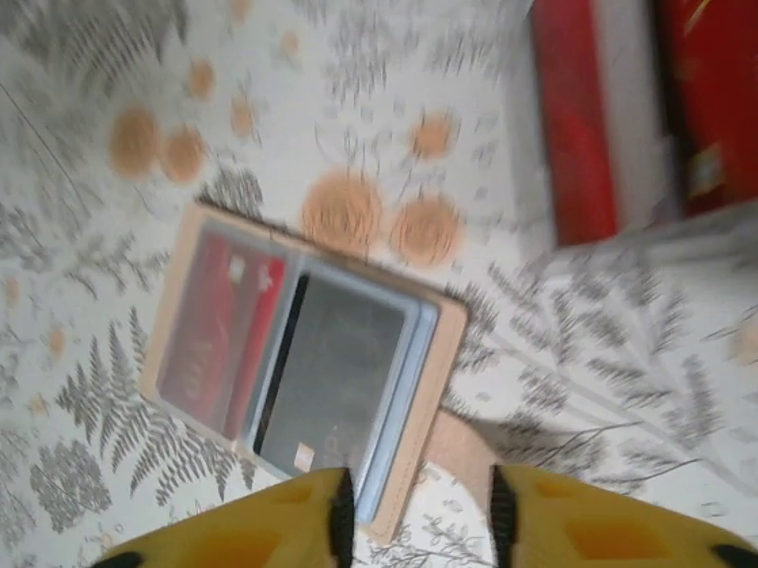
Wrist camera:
1. Suppose a robot must pull the loose credit cards at pixel [739, 72], not push it, so it lines up with the image centre. Which side of the loose credit cards at pixel [739, 72] should the gripper hold, right or left?
Left
2. Which should a helper touch first if told to work through the objects from left to right in this photo, the loose credit cards at pixel [739, 72] or the red card at pixel [217, 323]?
The red card
3. Would a depth camera at this viewpoint give the red card at pixel [217, 323] a lesser depth reading than the loose credit cards at pixel [739, 72]?
No
4. Is it true that the loose credit cards at pixel [739, 72] is closer to the camera than the red card at pixel [217, 323]?
Yes
